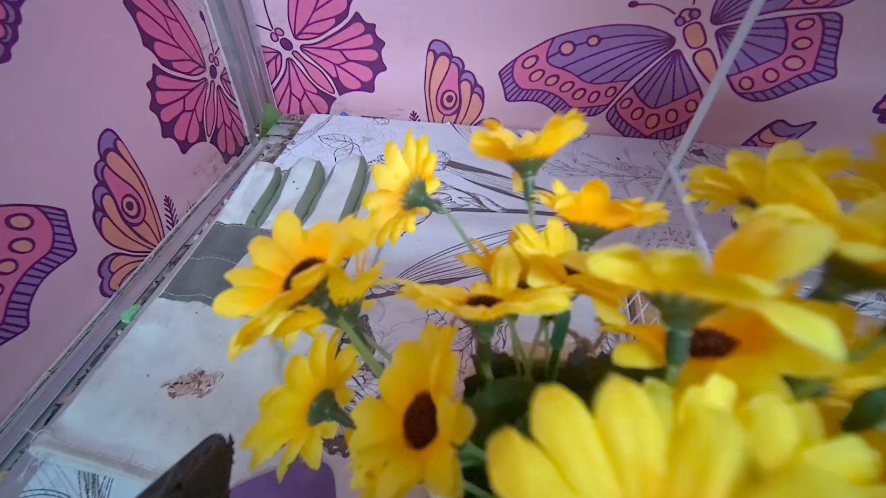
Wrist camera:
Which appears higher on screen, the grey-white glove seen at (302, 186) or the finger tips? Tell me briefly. The grey-white glove seen at (302, 186) is higher in the photo.
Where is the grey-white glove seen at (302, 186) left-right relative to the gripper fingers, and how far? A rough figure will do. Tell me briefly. About 10 cm left, I think.
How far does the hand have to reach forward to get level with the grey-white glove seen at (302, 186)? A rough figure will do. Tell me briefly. Roughly 25 cm ahead of the tips.
